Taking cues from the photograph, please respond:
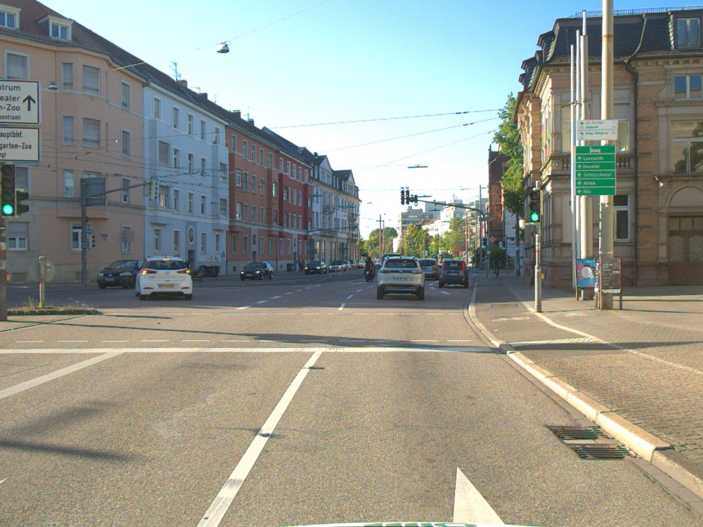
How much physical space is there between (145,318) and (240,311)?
3.08 metres

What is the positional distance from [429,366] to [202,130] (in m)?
61.6

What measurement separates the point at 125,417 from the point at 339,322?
996 cm

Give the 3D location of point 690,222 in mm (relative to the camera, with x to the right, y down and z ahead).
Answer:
(15558, -1798, 31852)

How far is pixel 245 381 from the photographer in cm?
869

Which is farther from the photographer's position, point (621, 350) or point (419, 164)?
point (419, 164)

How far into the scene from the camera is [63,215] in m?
47.6

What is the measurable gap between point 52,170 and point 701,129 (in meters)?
38.9

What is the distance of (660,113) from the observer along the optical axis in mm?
31521

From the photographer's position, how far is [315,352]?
37.5ft

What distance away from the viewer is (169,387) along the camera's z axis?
8257 millimetres

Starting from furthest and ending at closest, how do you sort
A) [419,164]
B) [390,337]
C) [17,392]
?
[419,164] > [390,337] > [17,392]

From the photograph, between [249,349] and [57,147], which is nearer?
[249,349]

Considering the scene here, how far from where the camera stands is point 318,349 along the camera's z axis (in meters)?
11.7

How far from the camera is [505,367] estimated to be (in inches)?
397

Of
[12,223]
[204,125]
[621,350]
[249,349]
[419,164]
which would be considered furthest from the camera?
[204,125]

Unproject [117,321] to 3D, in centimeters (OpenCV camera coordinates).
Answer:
(-523, 124, 1618)

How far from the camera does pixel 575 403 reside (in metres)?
7.68

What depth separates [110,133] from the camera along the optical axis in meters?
51.1

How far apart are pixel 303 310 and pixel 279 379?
427 inches

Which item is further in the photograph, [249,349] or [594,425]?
[249,349]

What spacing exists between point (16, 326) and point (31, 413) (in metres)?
8.53

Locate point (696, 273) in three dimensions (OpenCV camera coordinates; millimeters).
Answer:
(15805, 444, 31859)
